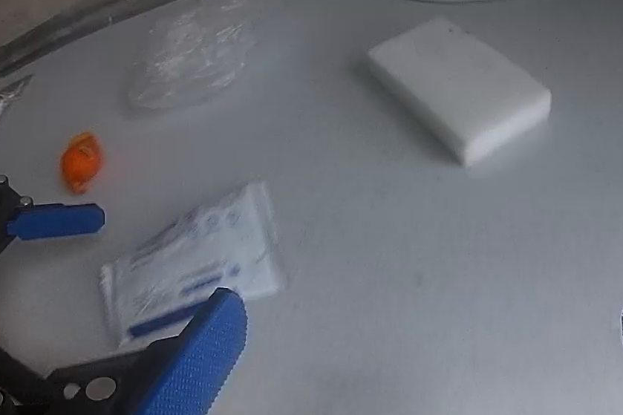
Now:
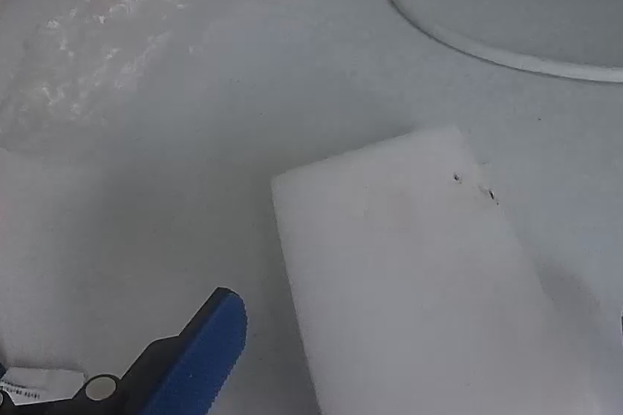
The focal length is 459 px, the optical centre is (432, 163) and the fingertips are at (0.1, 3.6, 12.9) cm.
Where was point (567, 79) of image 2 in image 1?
[488, 0]
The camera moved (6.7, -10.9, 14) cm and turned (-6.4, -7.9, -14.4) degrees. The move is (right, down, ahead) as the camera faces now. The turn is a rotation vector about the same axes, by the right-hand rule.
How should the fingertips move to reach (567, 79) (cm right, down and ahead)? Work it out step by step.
Same point in image 1: (488, 0)
Lens distortion: too large to triangulate
Depth by eye: about 17.2 cm
Right of the camera: about 5.3 cm
Down from the camera: about -3.3 cm
From the fingertips = (right, down, depth) - fingertips = (5.3, -3.3, 17.2) - (0.1, 3.6, 12.9) = (5.2, -6.9, 4.3) cm
If I closed now, would that point be between the fingertips? no
